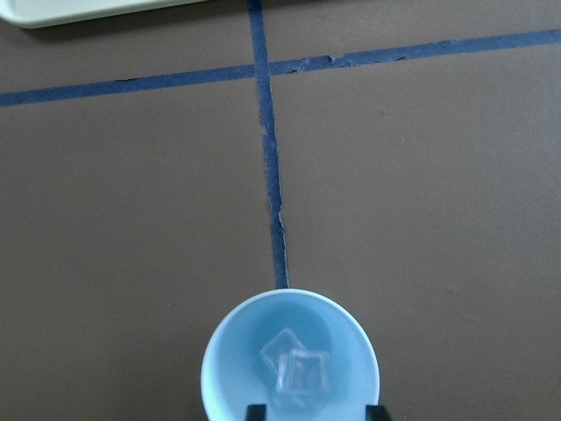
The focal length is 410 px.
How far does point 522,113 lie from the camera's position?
0.894 ft

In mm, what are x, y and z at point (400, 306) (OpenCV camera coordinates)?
(75, 62, 258)

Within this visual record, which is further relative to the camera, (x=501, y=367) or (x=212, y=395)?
(x=501, y=367)

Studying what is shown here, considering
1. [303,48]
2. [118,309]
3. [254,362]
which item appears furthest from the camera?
[303,48]

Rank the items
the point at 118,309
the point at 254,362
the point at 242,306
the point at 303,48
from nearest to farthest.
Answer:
1. the point at 242,306
2. the point at 254,362
3. the point at 118,309
4. the point at 303,48

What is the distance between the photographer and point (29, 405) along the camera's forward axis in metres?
0.26

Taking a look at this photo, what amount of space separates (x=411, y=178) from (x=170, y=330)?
0.19 metres

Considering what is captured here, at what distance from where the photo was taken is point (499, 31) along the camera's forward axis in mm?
282

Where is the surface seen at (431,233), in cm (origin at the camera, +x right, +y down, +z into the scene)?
(9.8, 1.6, 26.4)

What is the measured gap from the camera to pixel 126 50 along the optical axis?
0.29 meters

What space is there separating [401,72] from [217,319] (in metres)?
0.21

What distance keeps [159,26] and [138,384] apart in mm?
245

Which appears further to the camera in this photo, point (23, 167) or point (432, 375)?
point (23, 167)

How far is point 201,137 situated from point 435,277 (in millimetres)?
181

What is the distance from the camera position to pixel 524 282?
0.26 metres

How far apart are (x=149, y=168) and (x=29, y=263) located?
0.334 ft

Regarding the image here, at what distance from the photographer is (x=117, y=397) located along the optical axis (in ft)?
0.84

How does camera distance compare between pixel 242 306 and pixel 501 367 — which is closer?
pixel 242 306

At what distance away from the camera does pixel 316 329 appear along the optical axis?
24.8 cm

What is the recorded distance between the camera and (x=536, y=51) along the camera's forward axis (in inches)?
10.96

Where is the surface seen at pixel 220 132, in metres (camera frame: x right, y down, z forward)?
(-0.042, -0.053, 0.279)

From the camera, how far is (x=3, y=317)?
26.7 centimetres

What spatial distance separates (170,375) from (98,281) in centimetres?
7.8
